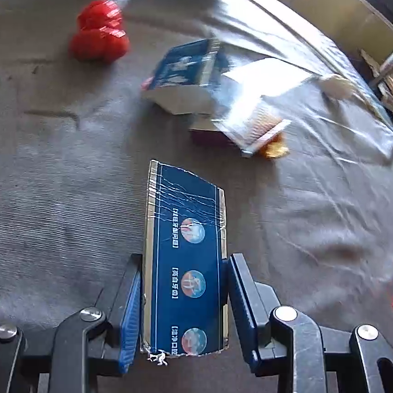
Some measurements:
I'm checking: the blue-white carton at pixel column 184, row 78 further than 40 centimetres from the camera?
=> Nope
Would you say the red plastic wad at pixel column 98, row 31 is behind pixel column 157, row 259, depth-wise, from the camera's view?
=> Yep
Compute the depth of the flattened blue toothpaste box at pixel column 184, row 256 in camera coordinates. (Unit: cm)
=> 11.6
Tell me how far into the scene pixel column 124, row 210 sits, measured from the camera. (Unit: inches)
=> 7.7
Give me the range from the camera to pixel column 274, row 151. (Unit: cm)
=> 26.4
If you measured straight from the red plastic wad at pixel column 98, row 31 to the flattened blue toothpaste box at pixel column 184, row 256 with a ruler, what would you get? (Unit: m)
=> 0.229
